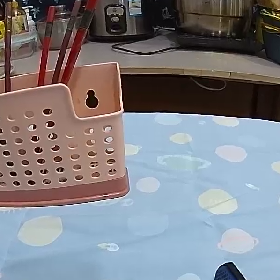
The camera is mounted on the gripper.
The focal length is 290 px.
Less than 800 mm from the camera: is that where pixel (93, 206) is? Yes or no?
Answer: Yes
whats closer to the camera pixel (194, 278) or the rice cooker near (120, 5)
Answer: Going with pixel (194, 278).
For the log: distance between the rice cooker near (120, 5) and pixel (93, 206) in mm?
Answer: I get 793 mm.
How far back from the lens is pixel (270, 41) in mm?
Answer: I'd say 780 mm.
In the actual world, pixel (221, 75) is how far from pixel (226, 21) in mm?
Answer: roughly 263 mm
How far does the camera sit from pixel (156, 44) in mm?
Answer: Looks like 944 mm.
